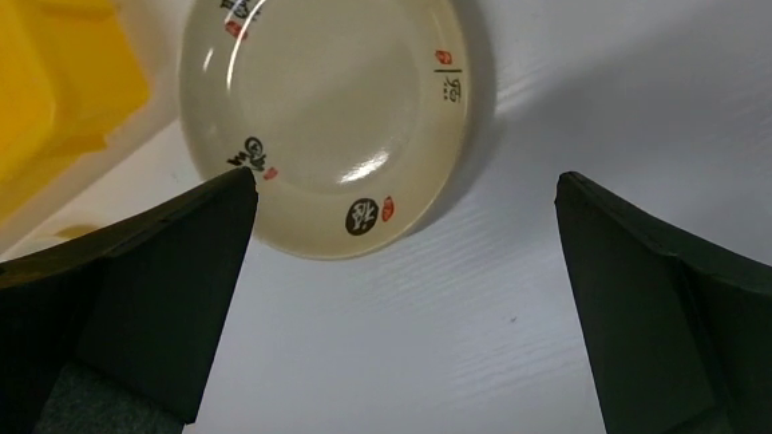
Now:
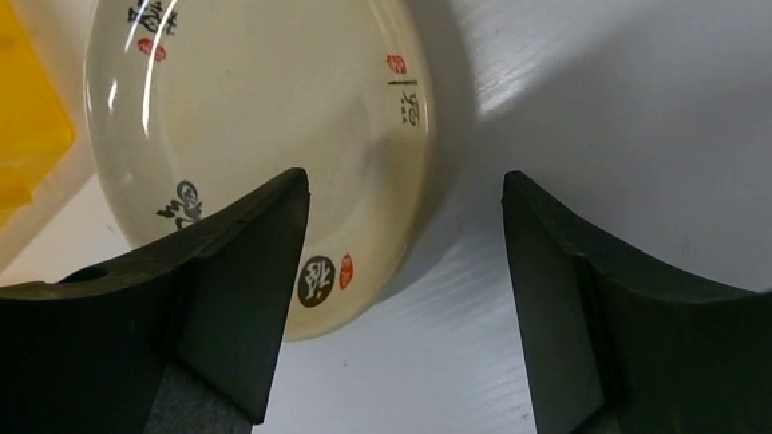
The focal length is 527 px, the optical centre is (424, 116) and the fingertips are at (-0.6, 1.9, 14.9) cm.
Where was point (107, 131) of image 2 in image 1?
[198, 91]
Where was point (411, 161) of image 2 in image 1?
[448, 129]
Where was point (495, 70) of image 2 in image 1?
[514, 67]
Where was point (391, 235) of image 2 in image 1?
[427, 182]
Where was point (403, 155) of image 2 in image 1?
[442, 124]
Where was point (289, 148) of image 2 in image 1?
[347, 115]
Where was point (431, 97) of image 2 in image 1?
[470, 82]
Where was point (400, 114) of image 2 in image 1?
[442, 93]
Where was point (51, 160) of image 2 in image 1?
[121, 116]
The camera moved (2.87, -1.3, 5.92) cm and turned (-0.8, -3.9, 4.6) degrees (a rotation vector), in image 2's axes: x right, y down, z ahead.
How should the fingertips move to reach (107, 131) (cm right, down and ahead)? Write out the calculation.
Same point in image 1: (198, 91)
Lens distortion: small
Corrected for the turn = (198, 91) rotated by (0.8, 3.9, -4.6) degrees = (238, 101)
Shift in x = 238 - 107 = 131 px
Pixels from centre = 238 - 424 = -186 px
Depth = (focal length * move right - pixels from centre * move ahead) / shift = (527 * 2.87 - (-186) * 5.92) / 131 = (1512.49 - (-1101.12)) / 131 = 2613.61 / 131 = 20.0 cm
Right of the camera = (x - centre x) * depth / focal length = (107 - 424) * 20.0 / 527 = -12.0 cm
Down from the camera = (y - centre y) * depth / focal length = (131 - 116) * 20.0 / 527 = 0.6 cm
Offset = (right, down, depth) - fingertips = (-12.0, 0.6, 20.0) - (-0.6, 1.9, 14.9) = (-11.4, -1.3, 5.1) cm
Would the fingertips close on that exact spot? no
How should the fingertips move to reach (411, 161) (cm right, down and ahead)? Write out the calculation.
Same point in image 1: (448, 129)
Lens distortion: small
Corrected for the turn = (448, 129) rotated by (0.8, 3.9, -4.6) degrees = (485, 118)
Shift in x = 485 - 411 = 74 px
Pixels from centre = 485 - 424 = 61 px
Depth = (focal length * move right - pixels from centre * move ahead) / shift = (527 * 2.87 - 61 * 5.92) / 74 = (1512.49 - 361.12) / 74 = 1151.37 / 74 = 15.6 cm
Right of the camera = (x - centre x) * depth / focal length = (411 - 424) * 15.6 / 527 = -0.4 cm
Down from the camera = (y - centre y) * depth / focal length = (161 - 116) * 15.6 / 527 = 1.3 cm
Offset = (right, down, depth) - fingertips = (-0.4, 1.3, 15.6) - (-0.6, 1.9, 14.9) = (0.2, -0.6, 0.7) cm
Would the fingertips close on that exact spot? maybe
